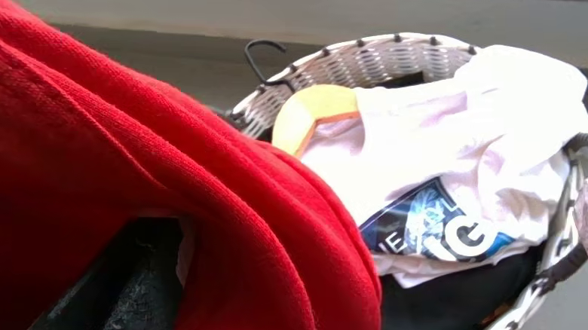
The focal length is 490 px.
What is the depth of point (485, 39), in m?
0.76
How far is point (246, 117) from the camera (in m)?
0.54
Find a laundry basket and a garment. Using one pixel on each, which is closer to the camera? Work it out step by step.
Laundry basket: pixel (371, 60), depth ≈ 54.7 cm
Garment: pixel (442, 169), depth ≈ 46.3 cm
Comparison: 46.3 < 54.7
Closer: garment
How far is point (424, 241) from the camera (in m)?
0.45
